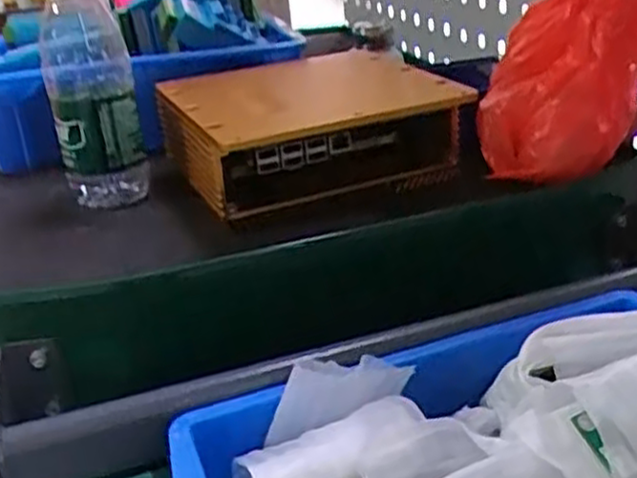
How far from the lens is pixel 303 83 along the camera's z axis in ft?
2.11

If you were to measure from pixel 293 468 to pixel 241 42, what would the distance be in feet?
1.25

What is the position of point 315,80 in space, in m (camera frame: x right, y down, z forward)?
(-0.002, -0.132, 0.632)

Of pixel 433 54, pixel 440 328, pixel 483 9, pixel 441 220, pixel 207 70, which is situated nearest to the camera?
pixel 440 328

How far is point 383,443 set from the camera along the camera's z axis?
32.8 cm

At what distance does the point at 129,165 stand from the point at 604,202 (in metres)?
0.35

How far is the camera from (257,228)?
1.651 feet

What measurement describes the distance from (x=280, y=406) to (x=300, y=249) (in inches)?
4.38

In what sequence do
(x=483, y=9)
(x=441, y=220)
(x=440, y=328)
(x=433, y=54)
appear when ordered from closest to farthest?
(x=440, y=328) < (x=441, y=220) < (x=483, y=9) < (x=433, y=54)

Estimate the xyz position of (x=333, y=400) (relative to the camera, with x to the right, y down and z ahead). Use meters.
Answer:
(0.008, 0.082, 0.384)

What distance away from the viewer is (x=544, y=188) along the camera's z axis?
1.692ft

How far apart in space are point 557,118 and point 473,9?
27.9cm

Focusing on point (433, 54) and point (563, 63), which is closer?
point (563, 63)

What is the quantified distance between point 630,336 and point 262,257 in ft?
0.69

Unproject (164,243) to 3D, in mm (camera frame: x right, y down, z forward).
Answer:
(-98, 3, 484)

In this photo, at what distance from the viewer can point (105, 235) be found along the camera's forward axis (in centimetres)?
50.5

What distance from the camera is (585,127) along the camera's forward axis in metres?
0.50

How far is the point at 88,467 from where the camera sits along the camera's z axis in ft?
1.30

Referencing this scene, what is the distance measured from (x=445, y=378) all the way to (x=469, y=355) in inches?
0.76

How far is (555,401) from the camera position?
1.092 feet

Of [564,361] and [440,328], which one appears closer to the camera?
[564,361]

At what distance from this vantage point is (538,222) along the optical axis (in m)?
0.54

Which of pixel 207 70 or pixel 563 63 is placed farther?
pixel 207 70
